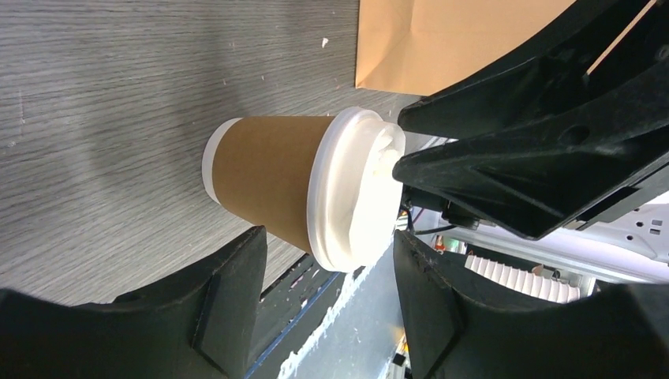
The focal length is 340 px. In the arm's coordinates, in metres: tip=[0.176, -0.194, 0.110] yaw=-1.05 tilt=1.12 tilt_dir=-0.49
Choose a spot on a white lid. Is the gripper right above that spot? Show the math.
White lid: at (354, 197)
Where the gripper would land: (306, 226)
Offset right in the image ≈ 0.014 m
Offset up in the image ≈ 0.013 m
Image right, in the arm's axes = (cos(yaw), sin(yaw)) = (cos(-1.05), sin(-1.05)) = (0.498, -0.867)
Image up, in the arm's axes = (-sin(yaw), cos(yaw)) = (0.867, 0.498)
Move = offset right * image right + offset up * image up = 0.014 * (0.498, -0.867) + 0.013 * (0.867, 0.498) = (0.018, -0.006) m
Goal = tip + move = (0.176, -0.194) + (0.018, -0.006) = (0.194, -0.200) m
Length of the move = sqrt(0.018^2 + (-0.006)^2) = 0.019 m
Lined up (within 0.02 m)? 0.019 < 0.02, so yes
